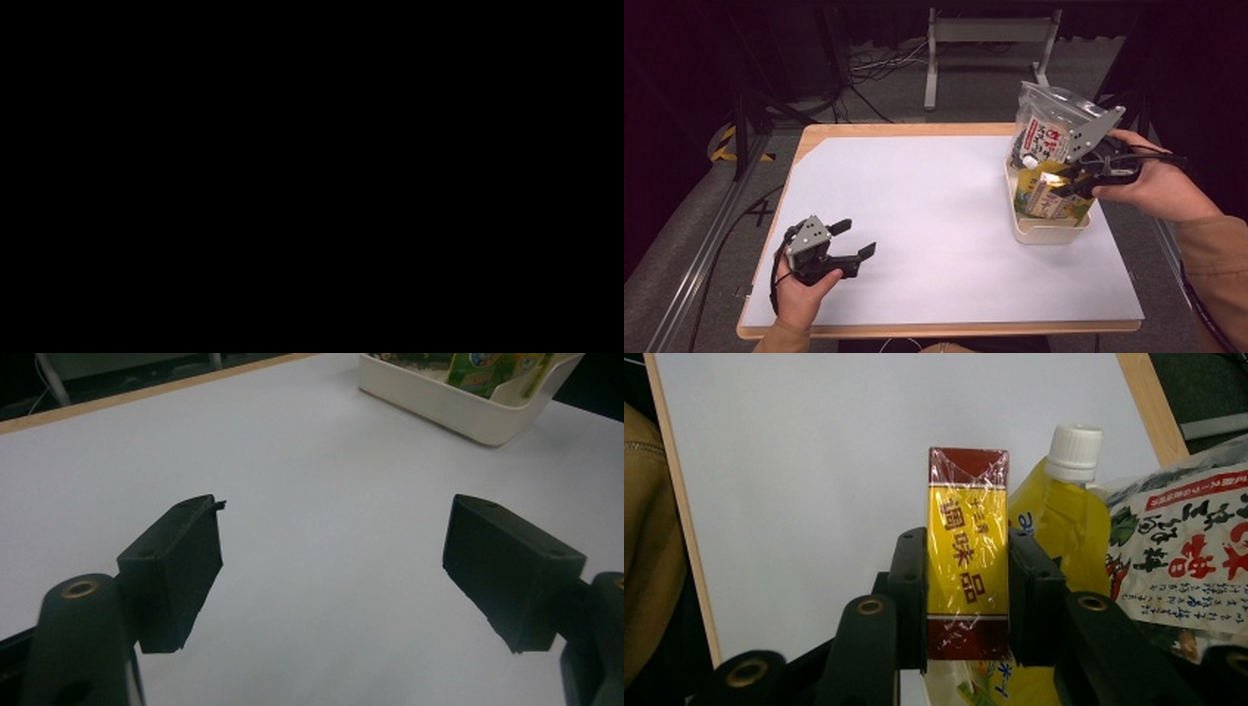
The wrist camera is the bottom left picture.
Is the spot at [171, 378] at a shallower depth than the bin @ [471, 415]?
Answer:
nope
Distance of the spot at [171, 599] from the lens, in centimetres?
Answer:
roughly 7.4 centimetres
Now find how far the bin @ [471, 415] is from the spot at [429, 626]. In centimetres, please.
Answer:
roughly 26.4 centimetres
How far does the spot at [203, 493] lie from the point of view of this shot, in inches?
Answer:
roughly 10.9 inches
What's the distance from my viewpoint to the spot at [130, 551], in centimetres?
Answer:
roughly 7.4 centimetres
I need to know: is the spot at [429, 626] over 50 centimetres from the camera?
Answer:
nope
